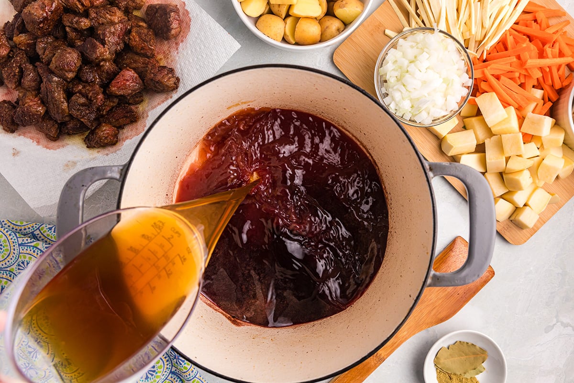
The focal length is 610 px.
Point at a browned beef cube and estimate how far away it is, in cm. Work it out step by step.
Position in the image: (53, 94)
Edges: (40, 62), (63, 121)
Apparent span = sqrt((63 - 40)^2 + (121 - 62)^2) = 63 px
Real span ≈ 5.9 cm
Distance from the camera = focal length * real span / apparent span = 610 * 5.9 / 63 = 57.1 cm
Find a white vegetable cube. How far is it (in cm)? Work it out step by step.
Position in the image: (494, 154)
Edges: (493, 136), (496, 172)
Apparent span = sqrt((496 - 493)^2 + (172 - 136)^2) = 36 px
Real span ≈ 3.5 cm
Distance from the camera = focal length * real span / apparent span = 610 * 3.5 / 36 = 59.3 cm
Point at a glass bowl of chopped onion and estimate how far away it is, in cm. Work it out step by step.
Position in the image: (424, 76)
Edges: (394, 115), (454, 37)
Apparent span = sqrt((454 - 394)^2 + (115 - 37)^2) = 98 px
Real span ≈ 9.3 cm
Distance from the camera = focal length * real span / apparent span = 610 * 9.3 / 98 = 57.9 cm
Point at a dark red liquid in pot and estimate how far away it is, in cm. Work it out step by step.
Position in the image: (290, 218)
Edges: (266, 109), (311, 319)
Apparent span = sqrt((311 - 266)^2 + (319 - 109)^2) = 215 px
Real span ≈ 18.3 cm
Distance from the camera = focal length * real span / apparent span = 610 * 18.3 / 215 = 51.9 cm
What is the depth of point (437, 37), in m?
0.58
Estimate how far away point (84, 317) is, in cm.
40.9
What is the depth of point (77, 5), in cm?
56.7
